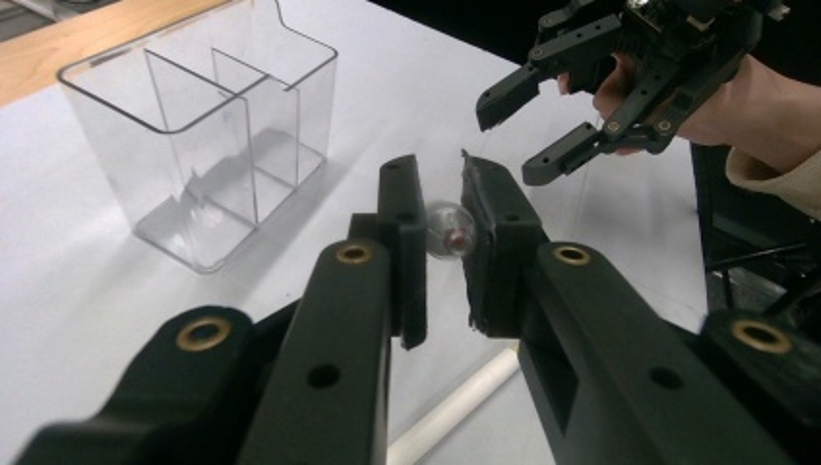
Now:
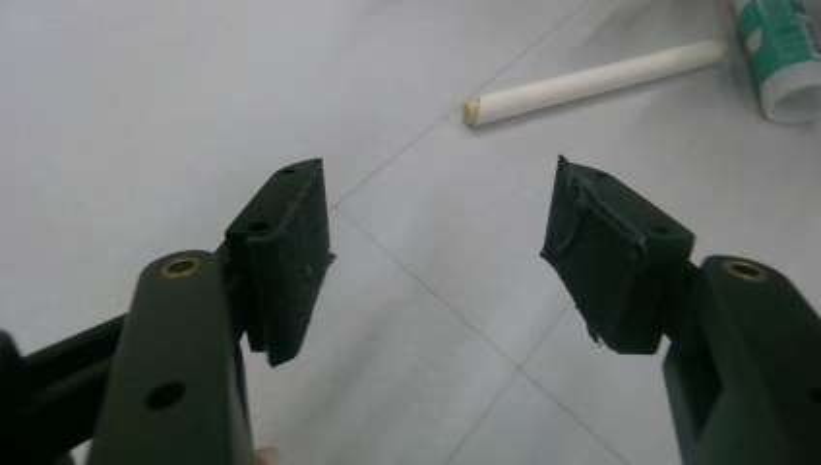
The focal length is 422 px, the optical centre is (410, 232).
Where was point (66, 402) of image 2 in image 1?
on the gripper
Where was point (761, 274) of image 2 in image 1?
on the gripper
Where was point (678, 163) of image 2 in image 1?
out of view
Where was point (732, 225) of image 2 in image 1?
out of view
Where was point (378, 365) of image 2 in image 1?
out of view
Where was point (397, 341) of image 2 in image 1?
out of view
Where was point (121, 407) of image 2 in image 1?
on the gripper
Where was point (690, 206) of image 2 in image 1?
out of view
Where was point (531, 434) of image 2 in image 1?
out of view
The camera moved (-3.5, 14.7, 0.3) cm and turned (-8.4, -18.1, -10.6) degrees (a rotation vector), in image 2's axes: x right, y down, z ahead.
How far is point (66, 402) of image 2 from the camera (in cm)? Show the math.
Match in image 1: it moves with the camera, so can't triangulate
Depth ≈ 6.2 cm
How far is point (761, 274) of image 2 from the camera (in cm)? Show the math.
Match in image 1: it moves with the camera, so can't triangulate
Depth ≈ 7.3 cm
